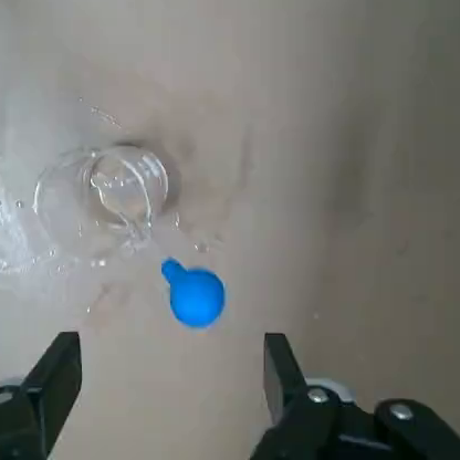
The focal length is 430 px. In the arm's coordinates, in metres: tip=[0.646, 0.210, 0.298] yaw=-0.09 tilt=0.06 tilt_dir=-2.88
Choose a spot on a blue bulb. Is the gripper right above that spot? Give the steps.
Blue bulb: pixel (198, 293)
Where the gripper would land: (206, 210)
Gap right in the image ≈ 0.003 m
Gap up in the image ≈ -0.015 m
Image right, in the arm's axes = (cos(yaw), sin(yaw)) = (cos(-0.09), sin(-0.09)) = (0.996, -0.090)
Image up, in the arm's axes = (-sin(yaw), cos(yaw)) = (0.090, 0.996)
Move = gap right × image right + gap up × image up = 0.003 × (0.996, -0.090) + (-0.015) × (0.090, 0.996) = (0.002, -0.015) m
Goal = tip + move = (0.646, 0.210) + (0.002, -0.015) = (0.648, 0.195) m
Length of the move = √(0.002² + (-0.015)²) = 0.015 m
Lined up (within 0.02 m)? 0.015 < 0.02, so yes
